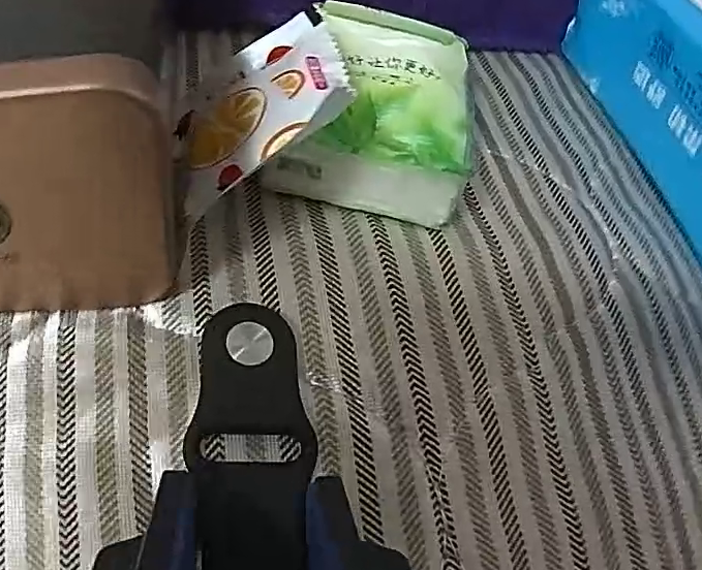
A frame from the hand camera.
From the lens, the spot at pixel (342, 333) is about 0.151 m away.
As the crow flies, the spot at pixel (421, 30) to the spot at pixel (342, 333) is 0.108 m.
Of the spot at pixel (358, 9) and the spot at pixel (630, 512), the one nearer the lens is the spot at pixel (630, 512).
